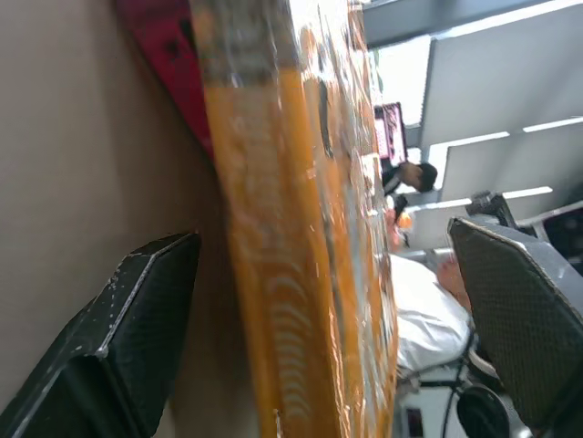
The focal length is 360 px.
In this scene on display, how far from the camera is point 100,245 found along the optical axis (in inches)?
2.99

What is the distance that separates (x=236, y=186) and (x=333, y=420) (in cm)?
4.8

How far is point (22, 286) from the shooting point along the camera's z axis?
0.062 m

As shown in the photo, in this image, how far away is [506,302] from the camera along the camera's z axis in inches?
2.93

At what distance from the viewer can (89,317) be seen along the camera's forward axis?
0.206 feet

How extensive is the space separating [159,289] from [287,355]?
2.9 centimetres

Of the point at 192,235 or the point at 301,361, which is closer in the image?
the point at 301,361

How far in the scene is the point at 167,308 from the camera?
75 millimetres

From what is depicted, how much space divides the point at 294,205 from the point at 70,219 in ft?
0.149

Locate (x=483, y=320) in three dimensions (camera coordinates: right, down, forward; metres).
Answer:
(0.046, 0.024, 0.085)

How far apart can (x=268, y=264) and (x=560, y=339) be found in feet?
0.169

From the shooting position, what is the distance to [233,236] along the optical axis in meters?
0.065

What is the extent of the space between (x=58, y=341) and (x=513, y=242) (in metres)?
0.089

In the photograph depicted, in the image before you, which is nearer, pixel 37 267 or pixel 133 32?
pixel 37 267

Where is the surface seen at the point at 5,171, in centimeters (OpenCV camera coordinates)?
(-5.0, -0.9, 6.2)

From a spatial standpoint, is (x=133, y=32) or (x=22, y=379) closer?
(x=22, y=379)

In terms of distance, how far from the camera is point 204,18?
6.2cm

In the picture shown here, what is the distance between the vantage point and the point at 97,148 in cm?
7.9

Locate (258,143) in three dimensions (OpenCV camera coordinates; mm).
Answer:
(-6, -13, 63)

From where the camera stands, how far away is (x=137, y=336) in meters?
0.064

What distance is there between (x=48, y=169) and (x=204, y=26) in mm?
41
